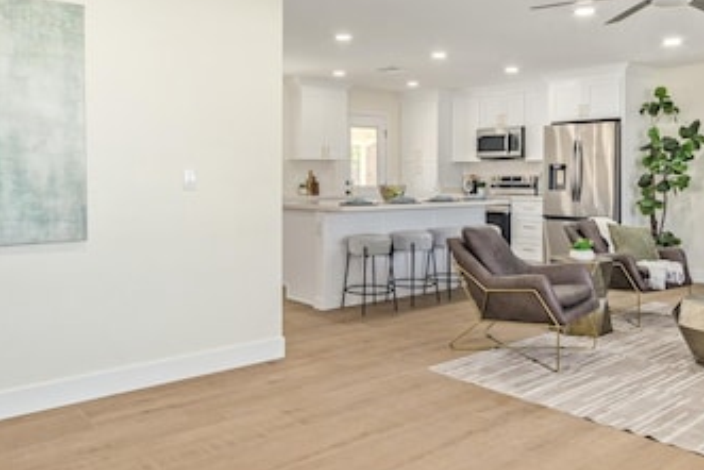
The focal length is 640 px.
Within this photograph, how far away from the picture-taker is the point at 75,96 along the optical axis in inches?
140

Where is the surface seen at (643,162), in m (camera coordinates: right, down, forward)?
(3.42, -0.86, 7.38)

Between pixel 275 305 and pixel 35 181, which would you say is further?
pixel 275 305

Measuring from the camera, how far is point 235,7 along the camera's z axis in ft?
13.7

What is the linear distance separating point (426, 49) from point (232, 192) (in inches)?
130

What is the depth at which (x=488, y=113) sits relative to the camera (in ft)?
31.1

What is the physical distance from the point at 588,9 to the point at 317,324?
3369mm

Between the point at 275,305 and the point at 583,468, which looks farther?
the point at 275,305

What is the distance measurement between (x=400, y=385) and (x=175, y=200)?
5.86ft

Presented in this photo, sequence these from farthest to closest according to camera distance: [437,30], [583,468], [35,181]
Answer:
[437,30] > [35,181] > [583,468]

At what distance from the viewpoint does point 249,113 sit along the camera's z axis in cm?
430

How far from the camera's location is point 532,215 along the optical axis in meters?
8.51

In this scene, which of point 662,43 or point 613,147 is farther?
point 613,147

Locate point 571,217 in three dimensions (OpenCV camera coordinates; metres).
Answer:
(2.72, -0.23, 7.89)

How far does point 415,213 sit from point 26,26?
166 inches

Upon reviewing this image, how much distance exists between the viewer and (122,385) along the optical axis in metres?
3.88

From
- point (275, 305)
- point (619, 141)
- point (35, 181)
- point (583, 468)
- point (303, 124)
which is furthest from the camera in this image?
point (303, 124)

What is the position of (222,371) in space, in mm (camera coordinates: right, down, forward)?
(-829, 862, 4264)

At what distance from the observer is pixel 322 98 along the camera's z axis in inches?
351

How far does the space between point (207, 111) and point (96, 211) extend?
93cm

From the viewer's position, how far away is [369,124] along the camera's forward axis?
9968mm

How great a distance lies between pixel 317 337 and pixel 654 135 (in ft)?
15.5

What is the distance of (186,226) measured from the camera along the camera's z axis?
13.4ft
